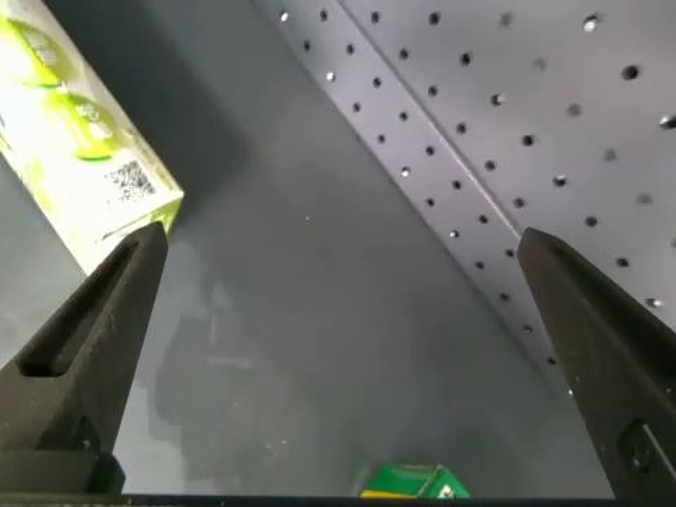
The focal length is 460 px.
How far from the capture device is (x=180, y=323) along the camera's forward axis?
225 mm

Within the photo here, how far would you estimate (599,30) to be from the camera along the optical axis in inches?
7.53

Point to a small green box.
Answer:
(413, 485)

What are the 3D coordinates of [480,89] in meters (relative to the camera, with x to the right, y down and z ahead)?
(0.072, -0.083, 0.236)

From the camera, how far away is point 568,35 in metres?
0.200

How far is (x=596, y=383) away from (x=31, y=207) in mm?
222

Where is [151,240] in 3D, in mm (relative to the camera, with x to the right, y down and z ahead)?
(-48, -3, 116)

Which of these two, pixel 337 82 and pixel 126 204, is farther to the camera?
pixel 337 82

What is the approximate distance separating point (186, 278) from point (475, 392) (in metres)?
0.192

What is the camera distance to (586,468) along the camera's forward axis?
0.325m

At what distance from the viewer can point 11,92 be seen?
15.8 cm

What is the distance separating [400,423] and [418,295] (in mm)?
80

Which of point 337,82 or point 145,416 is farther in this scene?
point 337,82

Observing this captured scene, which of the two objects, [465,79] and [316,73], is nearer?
[465,79]

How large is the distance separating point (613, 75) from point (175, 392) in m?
0.236

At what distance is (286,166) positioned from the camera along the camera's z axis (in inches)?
11.30

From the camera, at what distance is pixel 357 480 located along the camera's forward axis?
242 millimetres

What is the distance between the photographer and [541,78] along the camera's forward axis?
0.216m
